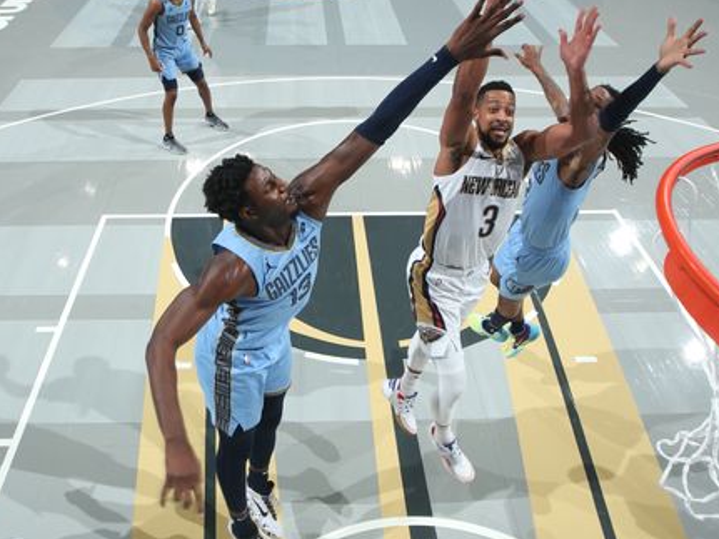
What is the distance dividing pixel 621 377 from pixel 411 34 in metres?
6.82

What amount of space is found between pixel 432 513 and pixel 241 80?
6.25 meters

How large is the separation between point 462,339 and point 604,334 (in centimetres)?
102

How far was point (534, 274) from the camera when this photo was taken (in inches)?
172

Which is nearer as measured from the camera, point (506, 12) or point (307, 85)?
point (506, 12)

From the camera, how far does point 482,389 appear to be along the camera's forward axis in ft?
15.4

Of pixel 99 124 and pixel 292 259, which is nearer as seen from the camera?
pixel 292 259

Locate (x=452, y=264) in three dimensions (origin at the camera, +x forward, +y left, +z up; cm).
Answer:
(381, -50, 3)

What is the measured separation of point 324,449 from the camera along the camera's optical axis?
4216 millimetres

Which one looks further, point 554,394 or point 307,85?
point 307,85

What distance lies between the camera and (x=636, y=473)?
13.9 feet

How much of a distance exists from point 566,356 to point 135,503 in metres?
2.96

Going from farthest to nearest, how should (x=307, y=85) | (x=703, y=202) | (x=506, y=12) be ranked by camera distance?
(x=307, y=85) > (x=703, y=202) > (x=506, y=12)

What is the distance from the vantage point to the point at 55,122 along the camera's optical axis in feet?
24.5

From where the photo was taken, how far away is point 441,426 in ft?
13.1

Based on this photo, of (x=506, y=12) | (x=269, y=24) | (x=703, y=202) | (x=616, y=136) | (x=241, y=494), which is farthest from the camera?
(x=269, y=24)

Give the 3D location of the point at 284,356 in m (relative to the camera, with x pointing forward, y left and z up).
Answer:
(3.03, 0.33, -0.37)

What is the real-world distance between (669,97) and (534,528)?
650 centimetres

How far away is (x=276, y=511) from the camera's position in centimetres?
385

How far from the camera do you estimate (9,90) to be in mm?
8102

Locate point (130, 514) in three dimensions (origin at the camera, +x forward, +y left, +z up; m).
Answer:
(3.81, 1.26, -1.34)

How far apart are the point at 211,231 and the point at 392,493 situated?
9.42 feet

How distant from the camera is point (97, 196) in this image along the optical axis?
632 centimetres
